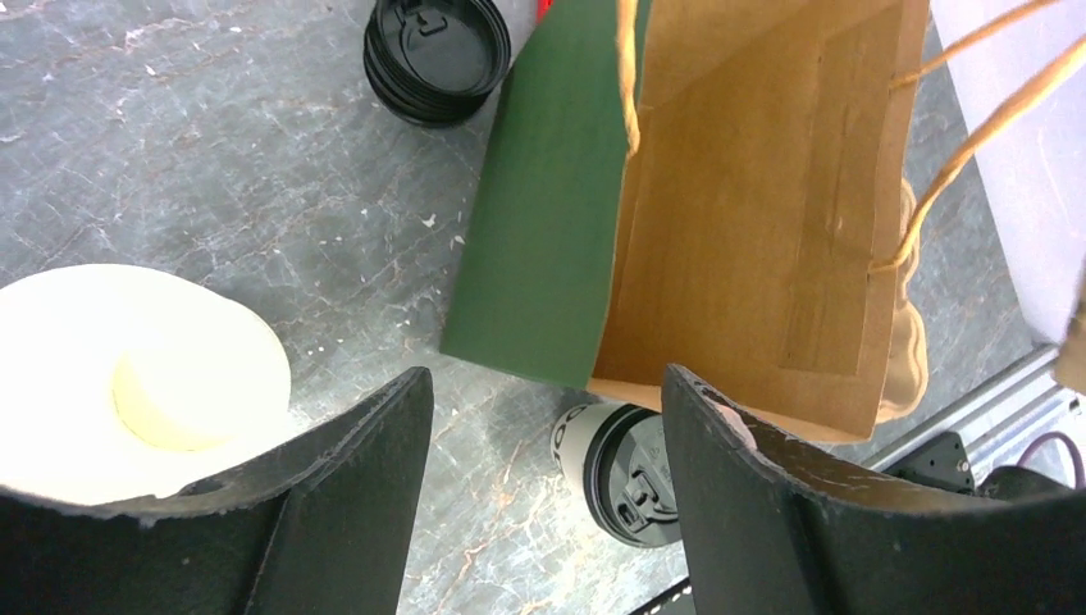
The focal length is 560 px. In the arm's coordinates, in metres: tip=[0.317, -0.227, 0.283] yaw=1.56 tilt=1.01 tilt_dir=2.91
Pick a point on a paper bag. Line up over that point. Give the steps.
Paper bag: at (684, 255)
Going straight down, the gripper lands at: (426, 366)
Offset right in the picture ≈ 0.133 m
Offset up in the picture ≈ 0.065 m
Picture right, in the arm's axes = (cos(yaw), sin(yaw)) = (cos(1.56), sin(1.56)) = (0.011, 1.000)
Picture up, in the arm's axes = (-sin(yaw), cos(yaw)) = (-1.000, 0.011)
Move = offset right · picture right + offset up · picture up = 0.133 · (0.011, 1.000) + 0.065 · (-1.000, 0.011) = (-0.064, 0.134) m
New position = tip + move = (0.317, -0.227) + (-0.064, 0.134) = (0.253, -0.093) m
Length of the move = √((-0.064)² + 0.134²) = 0.148 m
Lined up already (within 0.02 m)? 0.148 ≥ 0.02, so no
